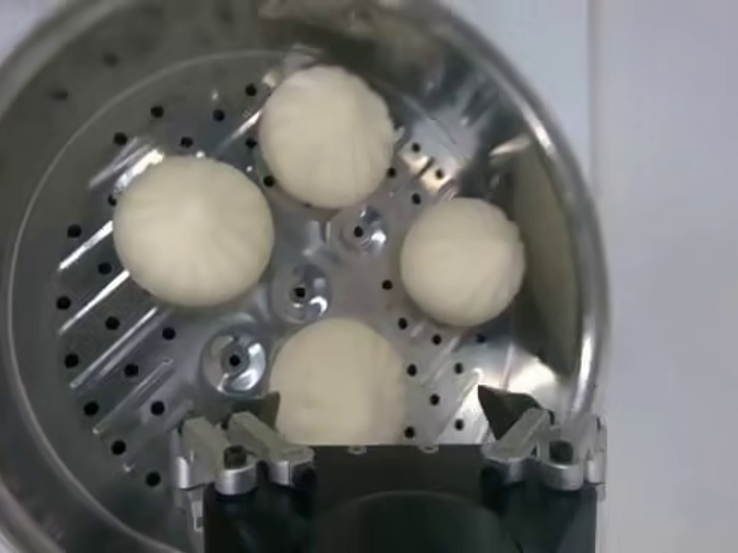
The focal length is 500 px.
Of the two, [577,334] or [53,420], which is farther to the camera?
[577,334]

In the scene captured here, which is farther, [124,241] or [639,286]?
[639,286]

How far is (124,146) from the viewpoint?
0.263 metres

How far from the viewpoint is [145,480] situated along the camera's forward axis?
0.779 feet

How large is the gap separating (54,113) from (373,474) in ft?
0.700

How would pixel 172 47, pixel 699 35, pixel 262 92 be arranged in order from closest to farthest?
pixel 172 47 < pixel 262 92 < pixel 699 35

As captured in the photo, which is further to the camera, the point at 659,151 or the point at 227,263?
the point at 659,151

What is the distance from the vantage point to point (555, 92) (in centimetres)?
55.2

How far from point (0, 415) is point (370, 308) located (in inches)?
7.17

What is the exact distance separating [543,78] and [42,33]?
1.623 ft

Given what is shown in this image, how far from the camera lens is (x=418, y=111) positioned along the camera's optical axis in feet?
1.022

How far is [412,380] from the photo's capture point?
0.966 ft

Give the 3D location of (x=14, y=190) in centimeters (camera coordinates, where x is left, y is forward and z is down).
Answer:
(15.9, 21.8, -3.9)

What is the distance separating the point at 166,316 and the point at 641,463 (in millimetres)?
441

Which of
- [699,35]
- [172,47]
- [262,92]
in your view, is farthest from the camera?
[699,35]

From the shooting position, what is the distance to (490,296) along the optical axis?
27.1 centimetres

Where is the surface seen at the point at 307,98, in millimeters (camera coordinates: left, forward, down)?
(33, 263, -94)

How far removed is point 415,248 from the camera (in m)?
0.279

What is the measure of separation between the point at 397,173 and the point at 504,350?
12.8 centimetres

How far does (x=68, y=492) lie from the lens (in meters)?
0.214

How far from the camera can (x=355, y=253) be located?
0.293 meters

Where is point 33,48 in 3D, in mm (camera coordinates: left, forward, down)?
(131, 190, -89)

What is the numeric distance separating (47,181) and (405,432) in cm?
23.5
